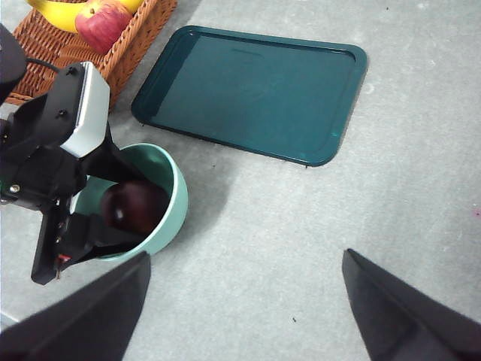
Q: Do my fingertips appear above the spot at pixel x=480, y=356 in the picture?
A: yes
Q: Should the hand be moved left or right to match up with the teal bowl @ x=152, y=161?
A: left
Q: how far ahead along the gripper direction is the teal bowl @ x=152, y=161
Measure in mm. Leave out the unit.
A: 221
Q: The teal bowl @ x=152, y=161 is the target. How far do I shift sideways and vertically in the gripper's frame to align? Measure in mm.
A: left by 95 / down by 34
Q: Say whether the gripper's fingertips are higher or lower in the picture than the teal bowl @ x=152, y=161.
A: lower
